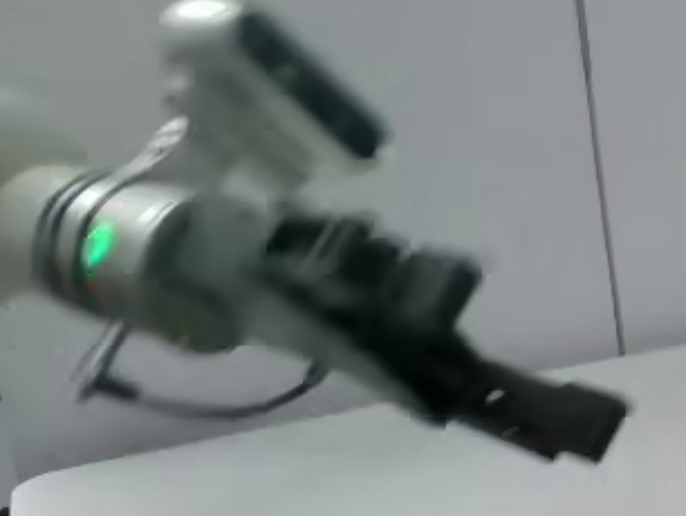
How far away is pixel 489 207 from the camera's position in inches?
34.17

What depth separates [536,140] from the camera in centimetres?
86.6

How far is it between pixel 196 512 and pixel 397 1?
0.338m

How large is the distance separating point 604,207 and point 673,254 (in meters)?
0.055

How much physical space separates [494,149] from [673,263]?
13.9 cm

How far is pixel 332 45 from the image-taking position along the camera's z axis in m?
0.833

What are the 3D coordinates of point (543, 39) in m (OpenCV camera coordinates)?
(0.123, -0.135, 0.856)

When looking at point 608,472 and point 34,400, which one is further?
point 34,400

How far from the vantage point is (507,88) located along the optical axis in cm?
85.7

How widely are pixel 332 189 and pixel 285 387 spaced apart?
127 millimetres

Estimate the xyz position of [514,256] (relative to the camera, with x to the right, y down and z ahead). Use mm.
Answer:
(108, -1, 876)

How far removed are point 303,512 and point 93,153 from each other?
27.2 centimetres

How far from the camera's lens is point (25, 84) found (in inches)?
31.68

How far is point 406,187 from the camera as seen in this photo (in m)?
0.856

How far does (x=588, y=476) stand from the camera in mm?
673

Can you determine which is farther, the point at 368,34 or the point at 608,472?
the point at 368,34

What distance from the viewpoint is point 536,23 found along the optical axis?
853mm

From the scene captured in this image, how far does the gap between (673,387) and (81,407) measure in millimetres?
350

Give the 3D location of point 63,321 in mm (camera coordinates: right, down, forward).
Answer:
(-172, 40, 826)

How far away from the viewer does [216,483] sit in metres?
0.736
